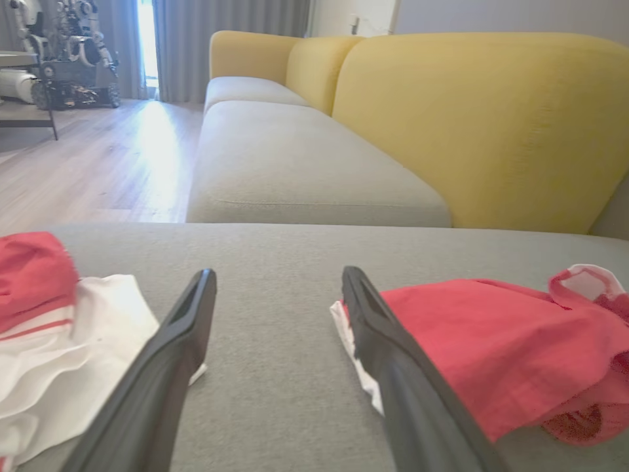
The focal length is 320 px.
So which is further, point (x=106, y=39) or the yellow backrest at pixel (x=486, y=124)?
point (x=106, y=39)
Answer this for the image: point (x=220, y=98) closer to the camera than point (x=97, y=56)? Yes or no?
Yes
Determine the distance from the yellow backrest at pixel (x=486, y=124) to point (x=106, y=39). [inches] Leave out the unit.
139.6
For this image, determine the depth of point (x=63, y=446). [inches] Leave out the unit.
6.5
